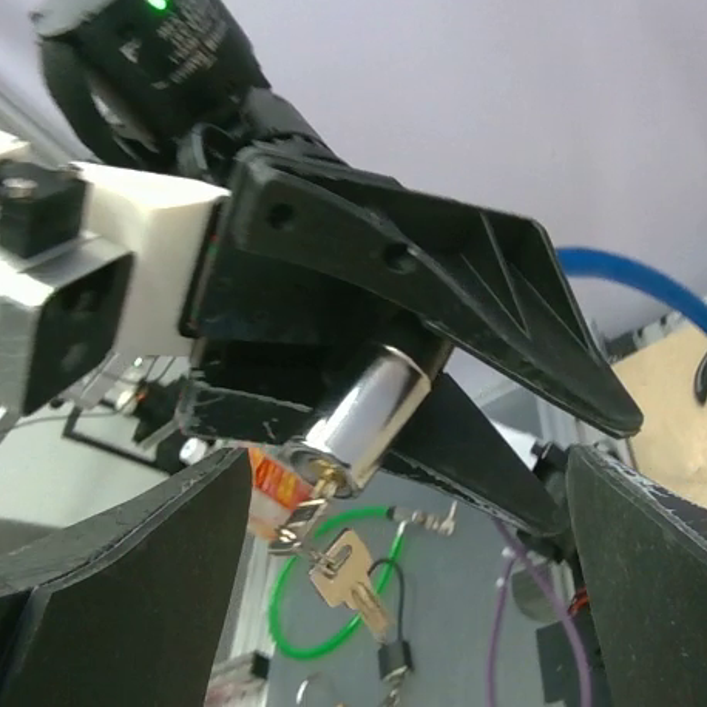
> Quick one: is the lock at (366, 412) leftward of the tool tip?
yes
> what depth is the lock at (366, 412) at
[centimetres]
18.5
